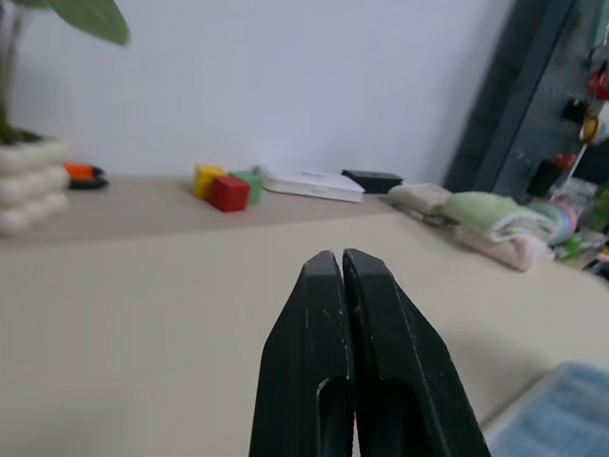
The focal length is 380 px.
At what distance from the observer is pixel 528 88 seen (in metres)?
1.02

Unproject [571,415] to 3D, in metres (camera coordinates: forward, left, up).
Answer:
(0.278, -0.202, -0.140)

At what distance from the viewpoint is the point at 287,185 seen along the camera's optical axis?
649 mm

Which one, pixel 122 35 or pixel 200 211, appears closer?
pixel 122 35

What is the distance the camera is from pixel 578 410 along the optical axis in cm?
28.5

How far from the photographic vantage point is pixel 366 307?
0.07m

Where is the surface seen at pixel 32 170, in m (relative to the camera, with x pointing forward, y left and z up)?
(0.335, 0.245, 0.053)

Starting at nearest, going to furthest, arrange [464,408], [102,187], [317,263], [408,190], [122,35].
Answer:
1. [464,408]
2. [317,263]
3. [122,35]
4. [102,187]
5. [408,190]

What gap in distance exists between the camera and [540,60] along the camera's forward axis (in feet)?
3.24

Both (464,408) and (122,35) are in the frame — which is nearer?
(464,408)

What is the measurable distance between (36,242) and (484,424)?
0.39m

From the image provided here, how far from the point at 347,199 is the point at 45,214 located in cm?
48.8

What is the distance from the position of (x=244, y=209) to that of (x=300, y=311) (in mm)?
472

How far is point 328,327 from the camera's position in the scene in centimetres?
6.6

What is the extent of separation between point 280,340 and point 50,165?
1.263 ft

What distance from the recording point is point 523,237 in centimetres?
59.7

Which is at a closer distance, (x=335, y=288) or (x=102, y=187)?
(x=335, y=288)

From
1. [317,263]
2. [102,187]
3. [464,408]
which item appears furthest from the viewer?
[102,187]

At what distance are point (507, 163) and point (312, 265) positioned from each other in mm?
1207

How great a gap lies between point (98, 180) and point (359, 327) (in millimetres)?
489

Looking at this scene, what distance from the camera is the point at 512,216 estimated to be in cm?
58.8

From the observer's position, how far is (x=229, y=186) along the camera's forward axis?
49.8cm

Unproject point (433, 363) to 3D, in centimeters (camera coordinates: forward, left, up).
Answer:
(6.2, -2.2, -2.2)
